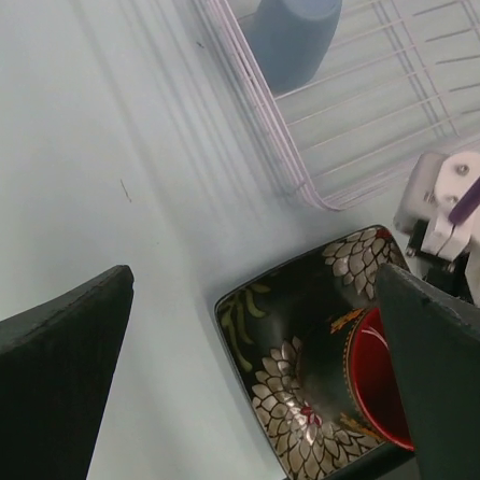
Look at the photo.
Once the picture is rotated 180 degrees, which would have the larger top-origin y pixel value, the dark red-lined mug or the pale blue cup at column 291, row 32? -> the pale blue cup
Working up from the photo's lower edge, would the dark red-lined mug be met later than the pale blue cup? -> no
As the camera sees it, are both 'the gripper isn't right of the dark red-lined mug' and 'the dark red-lined mug isn't left of the gripper' true? -> yes
